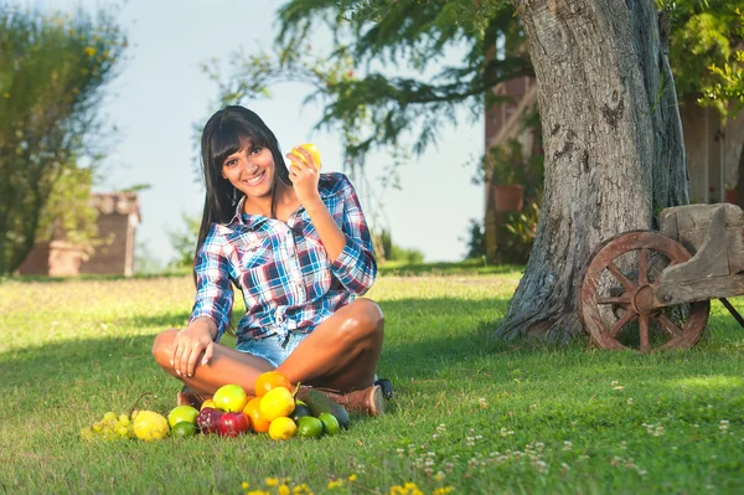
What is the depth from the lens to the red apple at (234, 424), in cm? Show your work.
Opposite edges: (217, 424), (249, 424)
True size across the view ~ 14.6 cm
Size in the image = 249 - 217 = 32 px
Focal length ~ 1030 px
Distance = focal length * true size / size in the image = 1030 * 14.6 / 32 = 469.9 cm
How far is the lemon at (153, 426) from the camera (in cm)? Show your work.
Opposite edges: (131, 427), (169, 427)
True size across the view ~ 17.5 cm
Size in the image = 169 - 131 = 38 px
Distance = focal length * true size / size in the image = 1030 * 17.5 / 38 = 474.3 cm
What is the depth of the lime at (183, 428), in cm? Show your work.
Opposite edges: (170, 430), (196, 430)
True size across the view ~ 12.2 cm
Size in the image = 196 - 170 = 26 px
Distance = focal length * true size / size in the image = 1030 * 12.2 / 26 = 483.3 cm
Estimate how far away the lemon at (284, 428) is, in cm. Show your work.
Opposite edges: (268, 428), (296, 428)
True size across the view ~ 12.7 cm
Size in the image = 296 - 268 = 28 px
Distance = focal length * true size / size in the image = 1030 * 12.7 / 28 = 467.2 cm
